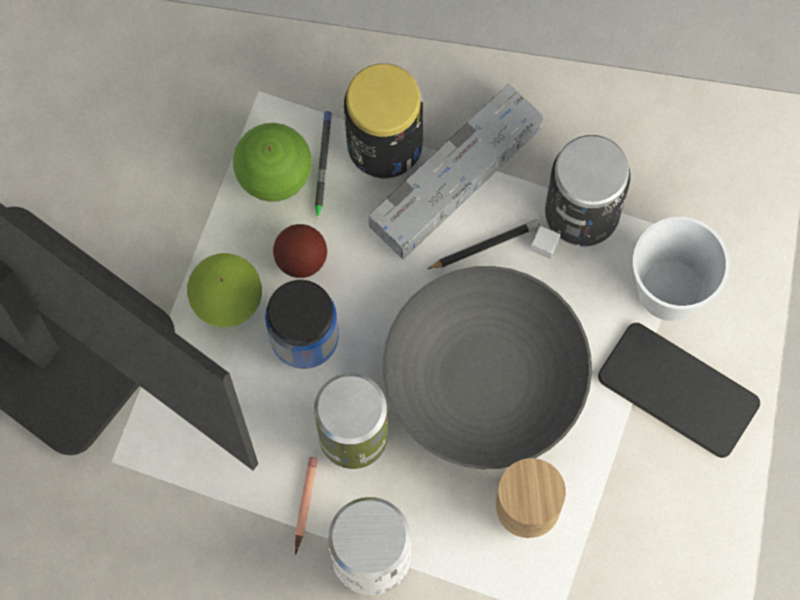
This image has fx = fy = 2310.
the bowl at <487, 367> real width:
20 centimeters
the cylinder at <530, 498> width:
6 centimeters
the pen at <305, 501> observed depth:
218 centimeters
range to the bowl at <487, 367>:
222 centimeters
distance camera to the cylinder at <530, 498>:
212 centimeters
